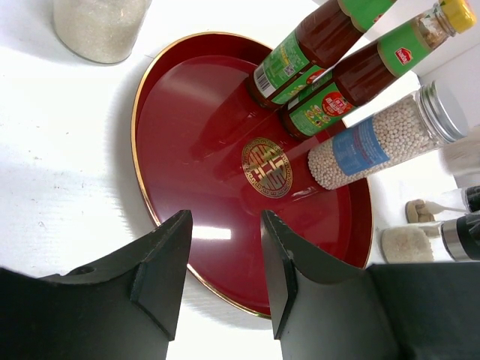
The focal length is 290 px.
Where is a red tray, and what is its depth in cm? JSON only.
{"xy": [215, 155], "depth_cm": 28.2}
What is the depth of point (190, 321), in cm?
21.9
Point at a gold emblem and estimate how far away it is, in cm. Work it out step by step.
Position in the image: (267, 168)
Edge pixels: (249, 142), (284, 194)
Size in the image = sqrt((284 - 249)^2 + (194 - 142)^2) = 63 px
Physical size ≈ 6.8 cm
Depth = focal length * physical size / size in the image = 290 * 6.8 / 63 = 31.3 cm
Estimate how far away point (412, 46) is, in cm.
24.3
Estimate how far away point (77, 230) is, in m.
0.197
